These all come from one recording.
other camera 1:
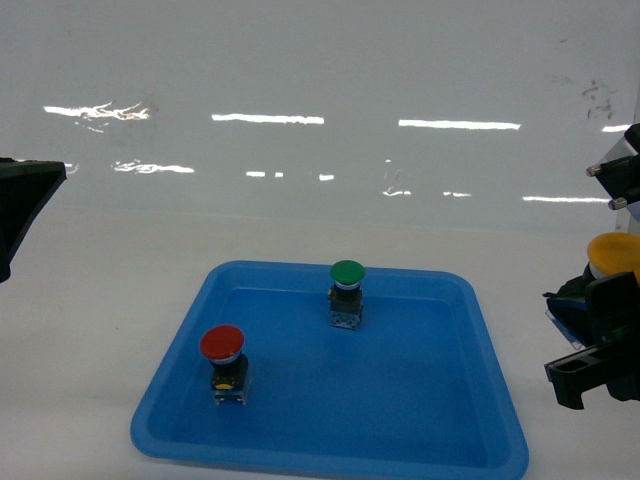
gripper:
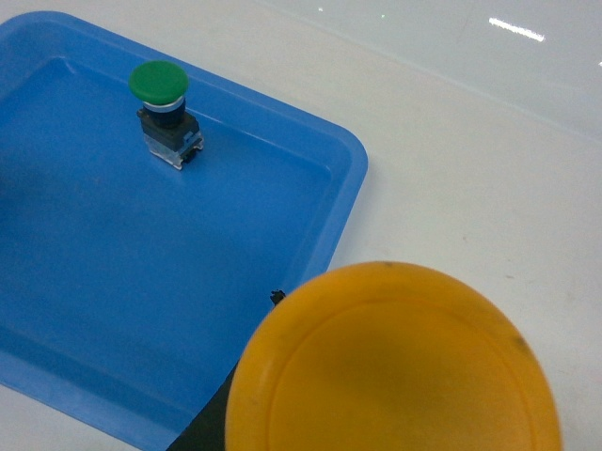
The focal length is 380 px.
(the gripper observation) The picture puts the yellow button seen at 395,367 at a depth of 69 mm.
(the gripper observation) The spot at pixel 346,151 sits 304 mm from the camera.
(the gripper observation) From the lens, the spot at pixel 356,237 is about 298 mm away.
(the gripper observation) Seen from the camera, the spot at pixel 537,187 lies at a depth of 357 mm.
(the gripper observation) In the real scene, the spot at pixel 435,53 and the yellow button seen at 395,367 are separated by 430 mm, point to point.
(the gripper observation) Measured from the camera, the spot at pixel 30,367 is 200 mm away.
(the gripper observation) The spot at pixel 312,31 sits 418 mm from the camera.
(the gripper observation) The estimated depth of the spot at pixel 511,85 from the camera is 408 mm.
